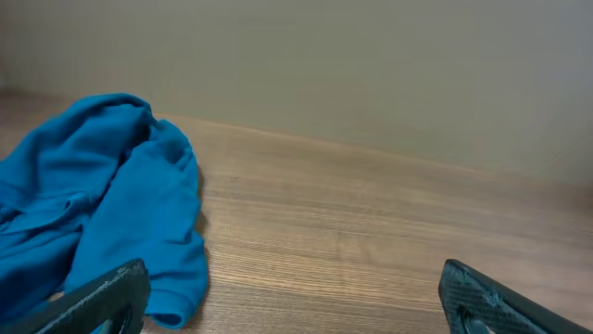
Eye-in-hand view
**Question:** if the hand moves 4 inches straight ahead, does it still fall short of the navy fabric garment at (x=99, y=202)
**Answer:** yep

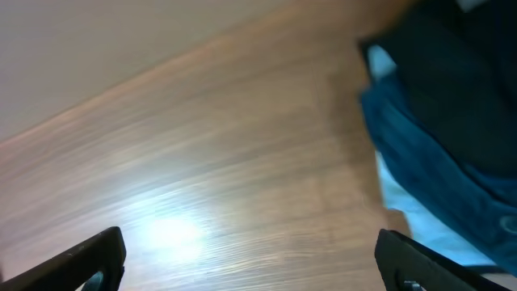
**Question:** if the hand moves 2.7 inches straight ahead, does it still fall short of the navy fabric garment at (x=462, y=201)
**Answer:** yep

